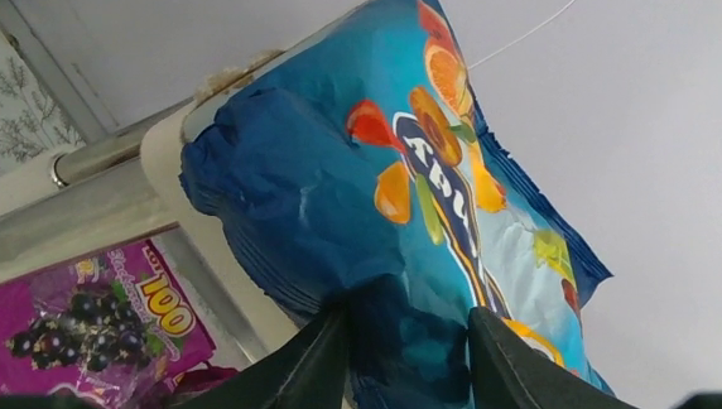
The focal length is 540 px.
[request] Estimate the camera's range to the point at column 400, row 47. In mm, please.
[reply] Approx. 157mm
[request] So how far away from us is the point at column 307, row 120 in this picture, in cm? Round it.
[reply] Approx. 13cm
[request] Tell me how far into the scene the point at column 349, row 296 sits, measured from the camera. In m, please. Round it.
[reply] Approx. 0.13m
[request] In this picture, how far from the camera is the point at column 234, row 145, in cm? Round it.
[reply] Approx. 13cm
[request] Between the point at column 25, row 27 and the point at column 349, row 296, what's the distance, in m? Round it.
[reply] Approx. 0.50m
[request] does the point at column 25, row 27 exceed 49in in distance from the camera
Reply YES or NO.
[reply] NO
